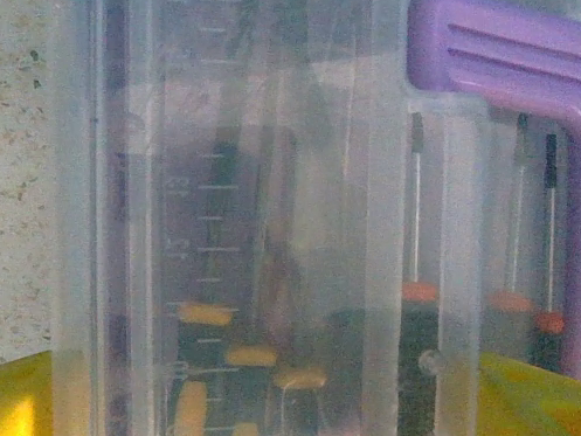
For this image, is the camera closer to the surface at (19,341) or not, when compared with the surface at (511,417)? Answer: no
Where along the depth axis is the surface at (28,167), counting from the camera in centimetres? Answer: ~18.0 cm
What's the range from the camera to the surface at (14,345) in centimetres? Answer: ~18.4 cm
